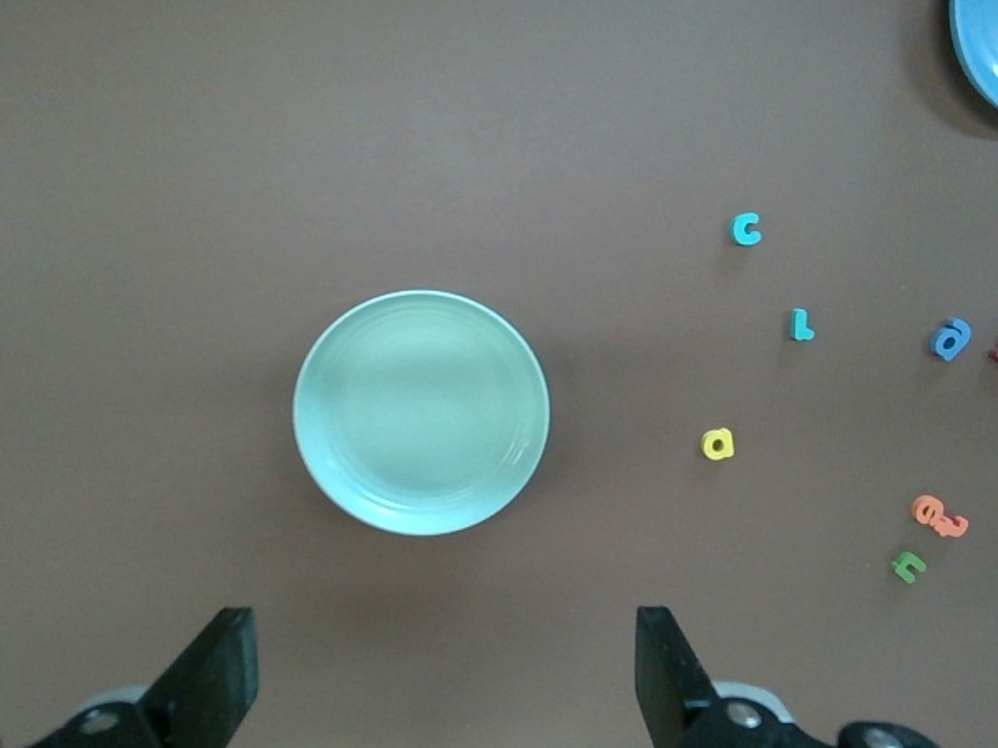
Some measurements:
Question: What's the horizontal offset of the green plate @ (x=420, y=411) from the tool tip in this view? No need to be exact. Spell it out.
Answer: left: four centimetres

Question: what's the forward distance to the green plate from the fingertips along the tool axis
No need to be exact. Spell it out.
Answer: thirty-six centimetres

